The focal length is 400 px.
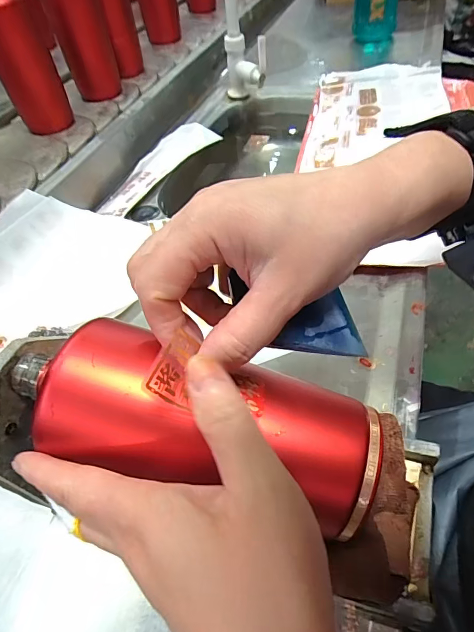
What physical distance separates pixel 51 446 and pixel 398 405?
243 millimetres

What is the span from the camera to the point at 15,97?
651 millimetres

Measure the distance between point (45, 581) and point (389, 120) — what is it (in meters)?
0.72

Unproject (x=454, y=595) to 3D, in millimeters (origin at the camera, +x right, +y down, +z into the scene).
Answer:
(140, 181, 236)

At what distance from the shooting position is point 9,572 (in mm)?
272

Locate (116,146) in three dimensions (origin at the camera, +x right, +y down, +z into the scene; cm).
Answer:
(-18.5, -26.2, 65.1)

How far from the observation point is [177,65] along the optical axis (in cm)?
82.9

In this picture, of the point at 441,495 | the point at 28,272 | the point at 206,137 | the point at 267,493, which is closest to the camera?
the point at 267,493

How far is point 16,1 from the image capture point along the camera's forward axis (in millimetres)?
586

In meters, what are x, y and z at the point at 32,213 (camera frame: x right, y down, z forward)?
(-0.246, -0.122, 0.510)

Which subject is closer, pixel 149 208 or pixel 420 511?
pixel 420 511

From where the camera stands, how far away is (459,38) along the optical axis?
1.55 metres

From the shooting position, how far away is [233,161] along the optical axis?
2.371 feet

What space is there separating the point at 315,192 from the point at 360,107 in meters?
0.61

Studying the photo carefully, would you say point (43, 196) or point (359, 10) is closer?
point (43, 196)

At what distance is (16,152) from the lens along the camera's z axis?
64.5cm

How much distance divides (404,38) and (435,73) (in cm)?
31.3

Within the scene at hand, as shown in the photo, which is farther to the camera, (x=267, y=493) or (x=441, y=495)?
(x=441, y=495)

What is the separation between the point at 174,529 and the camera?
0.14 metres

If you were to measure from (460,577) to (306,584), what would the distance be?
184 mm

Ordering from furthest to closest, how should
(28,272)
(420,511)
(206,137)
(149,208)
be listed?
(206,137) → (149,208) → (28,272) → (420,511)

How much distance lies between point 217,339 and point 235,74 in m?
0.72

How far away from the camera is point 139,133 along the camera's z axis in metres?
0.69
